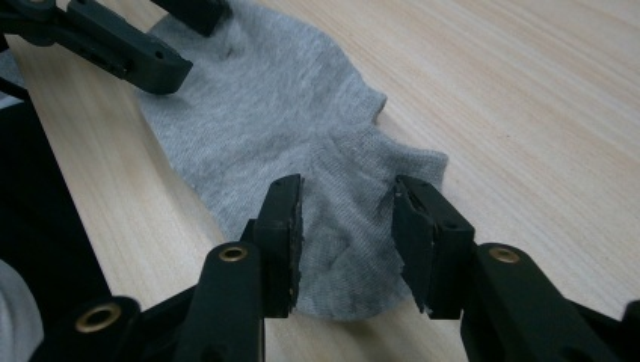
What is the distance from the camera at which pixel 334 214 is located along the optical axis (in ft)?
0.323

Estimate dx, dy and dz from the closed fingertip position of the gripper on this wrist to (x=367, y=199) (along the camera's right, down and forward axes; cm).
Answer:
(0.6, -0.1, -1.4)

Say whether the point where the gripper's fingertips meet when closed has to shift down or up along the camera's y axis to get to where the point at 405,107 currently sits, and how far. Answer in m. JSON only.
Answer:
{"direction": "up", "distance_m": 0.039}

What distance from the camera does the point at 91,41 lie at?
117mm

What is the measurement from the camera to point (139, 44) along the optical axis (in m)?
0.118

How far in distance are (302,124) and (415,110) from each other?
5.7cm

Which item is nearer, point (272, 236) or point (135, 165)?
point (272, 236)

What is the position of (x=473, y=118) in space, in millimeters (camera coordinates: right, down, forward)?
(67, -27, 142)

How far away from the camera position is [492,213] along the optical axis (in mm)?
124

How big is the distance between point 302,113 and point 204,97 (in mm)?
48

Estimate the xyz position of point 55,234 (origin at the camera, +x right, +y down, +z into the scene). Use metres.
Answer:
(-0.176, 0.036, 0.217)

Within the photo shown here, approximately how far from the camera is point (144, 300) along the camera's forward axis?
0.123m

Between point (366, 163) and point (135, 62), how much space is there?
0.094 meters

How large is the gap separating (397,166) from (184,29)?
12.9cm

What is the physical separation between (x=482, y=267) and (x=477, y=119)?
0.320 ft

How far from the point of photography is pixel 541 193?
12.5 centimetres

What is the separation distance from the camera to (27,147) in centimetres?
24.3

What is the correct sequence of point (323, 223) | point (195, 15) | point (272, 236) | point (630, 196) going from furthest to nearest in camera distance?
point (195, 15), point (630, 196), point (323, 223), point (272, 236)

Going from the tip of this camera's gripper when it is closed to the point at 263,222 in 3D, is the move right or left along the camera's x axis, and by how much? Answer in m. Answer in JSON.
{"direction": "left", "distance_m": 0.021}

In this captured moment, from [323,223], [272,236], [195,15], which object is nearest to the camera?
[272,236]

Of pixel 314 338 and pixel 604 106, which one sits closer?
pixel 314 338

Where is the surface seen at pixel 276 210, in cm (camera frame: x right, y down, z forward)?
(-1.0, 0.7, 7.5)

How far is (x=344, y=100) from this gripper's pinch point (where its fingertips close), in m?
0.036

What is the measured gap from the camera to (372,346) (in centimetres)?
10.9

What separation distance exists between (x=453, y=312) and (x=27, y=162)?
0.297 meters

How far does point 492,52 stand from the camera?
15.7cm

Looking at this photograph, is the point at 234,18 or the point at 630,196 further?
the point at 234,18
